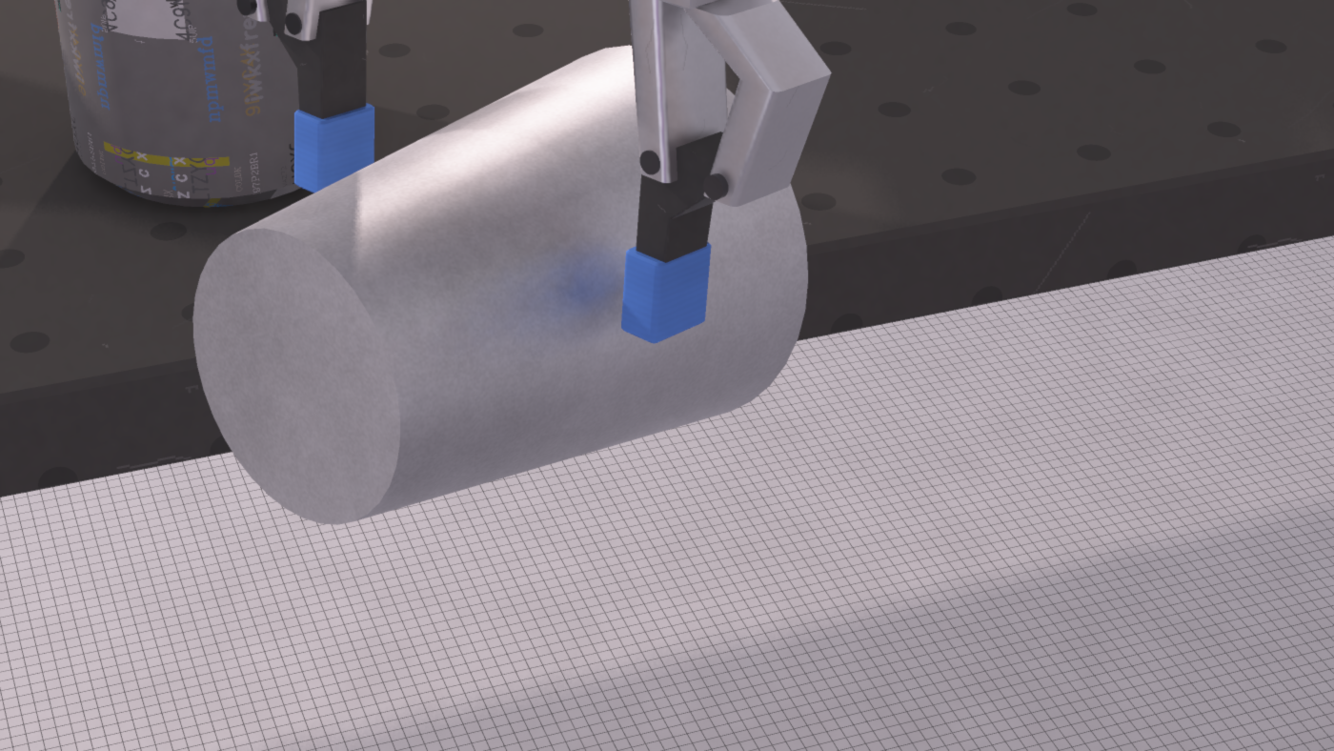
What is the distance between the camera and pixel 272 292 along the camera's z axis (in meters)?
0.45

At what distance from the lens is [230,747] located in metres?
1.79

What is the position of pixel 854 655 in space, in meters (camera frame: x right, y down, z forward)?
(0.146, 0.217, 1.890)

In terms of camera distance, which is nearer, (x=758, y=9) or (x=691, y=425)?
(x=758, y=9)

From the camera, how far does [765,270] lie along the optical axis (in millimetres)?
492

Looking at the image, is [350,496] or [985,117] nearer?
[350,496]

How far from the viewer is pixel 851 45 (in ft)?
2.45

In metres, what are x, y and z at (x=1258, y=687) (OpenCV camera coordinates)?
(0.453, 0.239, 1.865)

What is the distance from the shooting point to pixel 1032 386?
2205 mm

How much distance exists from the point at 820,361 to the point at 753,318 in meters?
1.75

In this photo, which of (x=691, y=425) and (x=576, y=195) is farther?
(x=691, y=425)

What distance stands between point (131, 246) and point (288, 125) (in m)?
0.05

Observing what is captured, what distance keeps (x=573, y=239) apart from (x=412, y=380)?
0.152 ft

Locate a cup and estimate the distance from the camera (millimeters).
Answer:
(479, 309), 447 millimeters

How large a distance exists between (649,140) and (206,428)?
0.699ft

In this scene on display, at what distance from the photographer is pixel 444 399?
1.452ft

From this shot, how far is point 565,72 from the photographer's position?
506 mm

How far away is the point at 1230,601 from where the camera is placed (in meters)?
1.95
